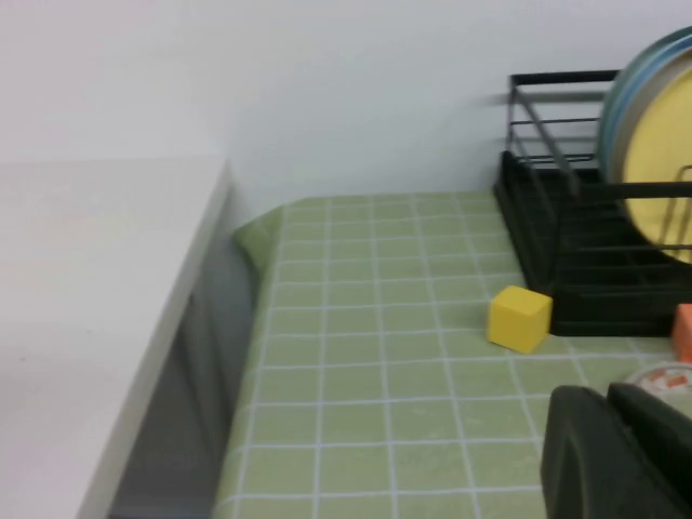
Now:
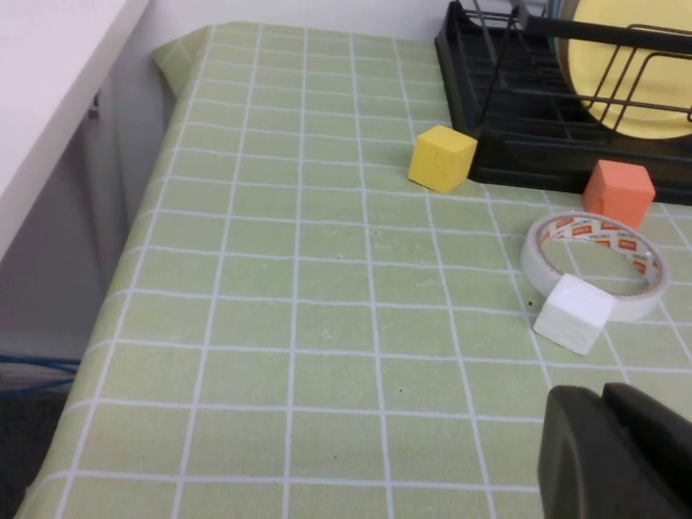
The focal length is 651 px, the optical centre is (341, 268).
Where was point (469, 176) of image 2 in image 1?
[550, 331]
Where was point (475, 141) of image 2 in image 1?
[549, 298]
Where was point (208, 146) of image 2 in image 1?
[293, 330]
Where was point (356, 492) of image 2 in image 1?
out of view
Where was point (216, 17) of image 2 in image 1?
[288, 197]
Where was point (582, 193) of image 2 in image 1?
[669, 336]
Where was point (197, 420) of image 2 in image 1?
out of view
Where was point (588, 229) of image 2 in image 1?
[683, 380]
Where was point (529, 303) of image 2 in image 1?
hidden
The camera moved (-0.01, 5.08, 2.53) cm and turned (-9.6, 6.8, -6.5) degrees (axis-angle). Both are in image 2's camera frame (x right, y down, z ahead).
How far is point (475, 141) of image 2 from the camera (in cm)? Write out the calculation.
Match in image 1: (549, 298)
Lens distortion: small
With the camera's turn undone = (549, 298) rotated by (9.6, -6.8, 6.5) degrees = (469, 208)
Disparity in y = 208 - 141 = 67 px
Pixels from centre = 208 - 268 = -60 px
Depth = (focal length * move down - pixels from centre * move ahead) / disparity = (651 * 5.08 - (-60) * 2.53) / 67 = (3307.08 - (-151.8)) / 67 = 3458.88 / 67 = 51.6 cm
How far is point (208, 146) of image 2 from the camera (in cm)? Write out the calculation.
Match in image 1: (293, 330)
Lens distortion: small
With the camera's turn undone = (293, 330) rotated by (9.6, -6.8, 6.5) degrees = (214, 211)
Disparity in y = 211 - 146 = 65 px
Pixels from centre = 211 - 268 = -57 px
Depth = (focal length * move down - pixels from centre * move ahead) / disparity = (651 * 5.08 - (-57) * 2.53) / 65 = (3307.08 - (-144.21)) / 65 = 3451.29 / 65 = 53.1 cm
